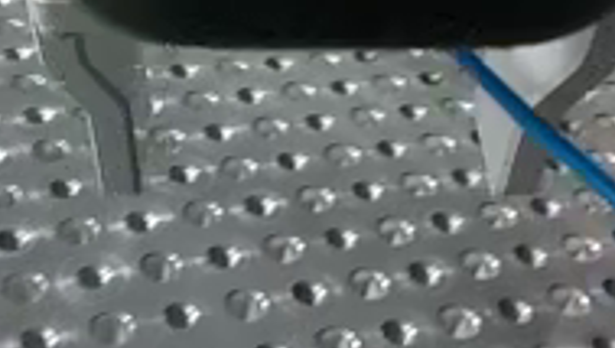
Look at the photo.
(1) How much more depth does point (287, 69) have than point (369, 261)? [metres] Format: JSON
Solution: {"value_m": 0.055}
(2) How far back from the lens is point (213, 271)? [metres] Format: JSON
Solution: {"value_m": 0.208}
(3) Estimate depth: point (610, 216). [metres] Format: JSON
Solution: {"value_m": 0.249}
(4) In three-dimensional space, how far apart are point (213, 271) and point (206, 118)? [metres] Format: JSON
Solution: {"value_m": 0.055}
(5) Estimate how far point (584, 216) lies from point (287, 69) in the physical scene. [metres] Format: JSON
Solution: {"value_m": 0.087}
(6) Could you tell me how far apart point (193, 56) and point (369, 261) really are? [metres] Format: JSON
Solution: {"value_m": 0.086}
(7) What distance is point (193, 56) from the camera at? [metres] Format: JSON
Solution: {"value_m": 0.271}
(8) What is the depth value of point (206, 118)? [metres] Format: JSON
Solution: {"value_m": 0.250}
